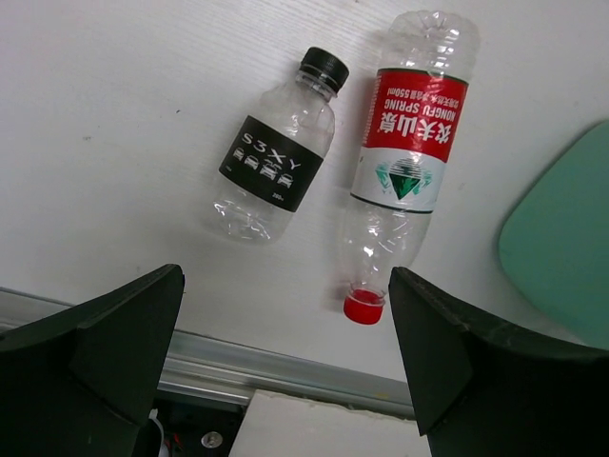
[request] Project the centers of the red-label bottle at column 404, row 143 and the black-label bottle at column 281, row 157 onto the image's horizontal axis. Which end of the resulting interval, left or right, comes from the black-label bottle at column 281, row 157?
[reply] left
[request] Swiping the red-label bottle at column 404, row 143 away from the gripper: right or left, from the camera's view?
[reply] right
